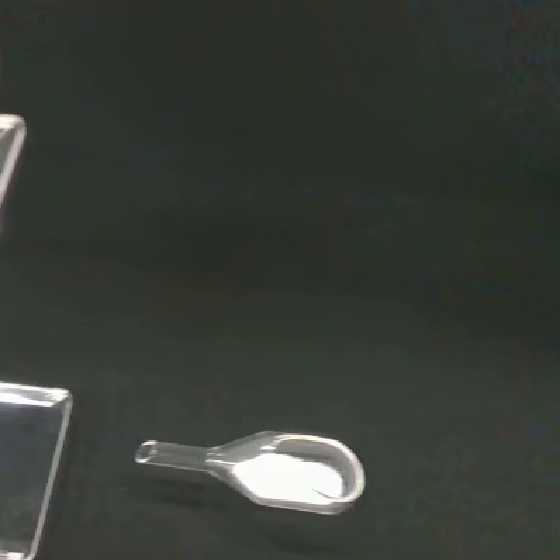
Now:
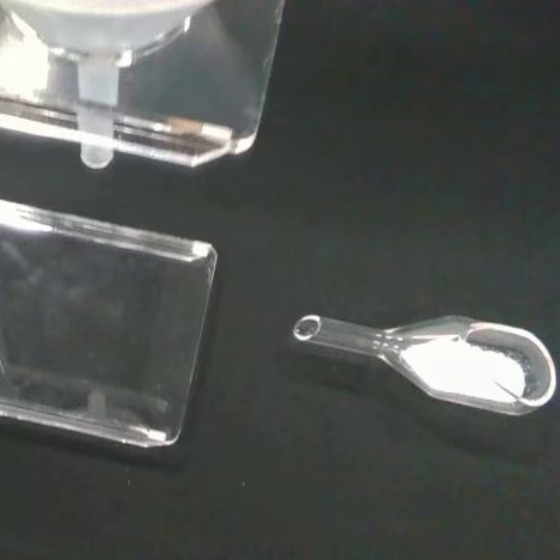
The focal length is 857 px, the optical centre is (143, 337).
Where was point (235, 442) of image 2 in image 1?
[85, 558]
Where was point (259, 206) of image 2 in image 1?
[111, 355]
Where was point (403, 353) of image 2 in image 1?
[231, 468]
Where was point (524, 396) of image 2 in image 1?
[340, 497]
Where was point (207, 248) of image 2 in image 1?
[64, 393]
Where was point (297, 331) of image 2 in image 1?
[138, 455]
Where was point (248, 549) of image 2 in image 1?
out of view
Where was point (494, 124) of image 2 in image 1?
[311, 276]
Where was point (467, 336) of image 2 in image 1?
[279, 448]
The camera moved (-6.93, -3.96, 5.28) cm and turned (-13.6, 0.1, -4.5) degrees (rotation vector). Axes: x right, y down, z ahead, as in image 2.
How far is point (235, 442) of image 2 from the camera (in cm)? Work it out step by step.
Same point in image 1: (85, 558)
Lens distortion: small
With the camera's turn undone = (85, 558) rotated by (13.6, -0.1, 4.5) degrees = (77, 345)
Disparity in x = 77 - 235 = -158 px
Pixels from centre = 77 - 143 = -66 px
Depth = (focal length * move right - pixels from centre * move ahead) / disparity = (857 * (-6.93) - (-66) * 5.28) / (-158) = (-5939.01 - (-348.48)) / (-158) = -5590.53 / (-158) = 35.4 cm
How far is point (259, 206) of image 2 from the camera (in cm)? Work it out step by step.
Same point in image 1: (111, 355)
Lens distortion: small
With the camera's turn undone = (111, 355) rotated by (13.6, -0.1, 4.5) degrees = (116, 146)
Disparity in x = 116 - 259 = -143 px
Pixels from centre = 116 - 143 = -27 px
Depth = (focal length * move right - pixels from centre * move ahead) / disparity = (857 * (-6.93) - (-27) * 5.28) / (-143) = (-5939.01 - (-142.56)) / (-143) = -5796.45 / (-143) = 40.5 cm
